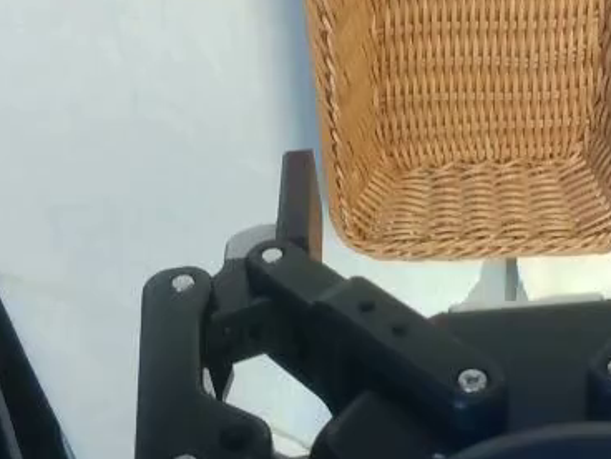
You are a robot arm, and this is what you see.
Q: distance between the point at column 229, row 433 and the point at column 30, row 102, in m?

0.539 m

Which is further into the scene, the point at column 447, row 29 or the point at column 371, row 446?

The point at column 447, row 29

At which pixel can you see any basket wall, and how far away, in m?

column 477, row 217, 0.633 m

